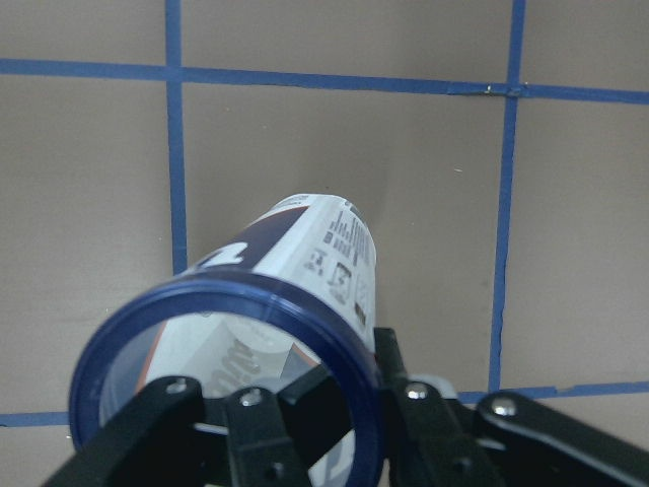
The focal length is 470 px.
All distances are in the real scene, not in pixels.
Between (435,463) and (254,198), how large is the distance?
0.271m

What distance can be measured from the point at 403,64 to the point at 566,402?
300mm

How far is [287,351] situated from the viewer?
211 millimetres

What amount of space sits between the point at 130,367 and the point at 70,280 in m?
0.215

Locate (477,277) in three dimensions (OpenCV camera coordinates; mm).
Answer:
(111, 28, 366)

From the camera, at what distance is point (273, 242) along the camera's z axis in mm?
156

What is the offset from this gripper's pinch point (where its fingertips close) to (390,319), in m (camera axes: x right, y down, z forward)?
(0.032, 0.020, 0.200)

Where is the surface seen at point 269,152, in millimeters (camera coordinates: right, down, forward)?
(-45, -62, 333)

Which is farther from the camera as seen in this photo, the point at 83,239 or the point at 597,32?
the point at 597,32

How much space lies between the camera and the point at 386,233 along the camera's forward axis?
35.1cm

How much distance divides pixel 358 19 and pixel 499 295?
23.0 centimetres

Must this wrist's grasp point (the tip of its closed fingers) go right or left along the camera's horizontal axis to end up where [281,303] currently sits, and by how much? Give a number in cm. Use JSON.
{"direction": "left", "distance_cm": 2.4}

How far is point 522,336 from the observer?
37.7 centimetres

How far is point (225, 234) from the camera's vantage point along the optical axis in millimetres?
334

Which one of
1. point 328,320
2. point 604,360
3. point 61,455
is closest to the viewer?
point 328,320

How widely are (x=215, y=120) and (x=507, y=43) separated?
8.63 inches

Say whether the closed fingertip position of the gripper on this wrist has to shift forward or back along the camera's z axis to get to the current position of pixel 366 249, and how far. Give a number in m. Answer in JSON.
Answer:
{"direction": "forward", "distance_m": 0.070}

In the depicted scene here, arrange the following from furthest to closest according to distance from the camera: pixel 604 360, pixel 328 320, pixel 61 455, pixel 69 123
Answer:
pixel 604 360 → pixel 61 455 → pixel 69 123 → pixel 328 320

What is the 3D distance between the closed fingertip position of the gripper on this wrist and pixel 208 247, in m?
0.205

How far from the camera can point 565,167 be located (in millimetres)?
366

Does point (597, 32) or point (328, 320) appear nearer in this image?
point (328, 320)

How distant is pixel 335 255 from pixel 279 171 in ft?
0.611

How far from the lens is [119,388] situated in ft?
0.459

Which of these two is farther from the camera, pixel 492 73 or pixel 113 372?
pixel 492 73

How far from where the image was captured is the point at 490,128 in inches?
13.92

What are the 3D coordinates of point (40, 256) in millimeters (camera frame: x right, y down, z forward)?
(-198, 10, 319)

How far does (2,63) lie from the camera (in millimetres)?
303
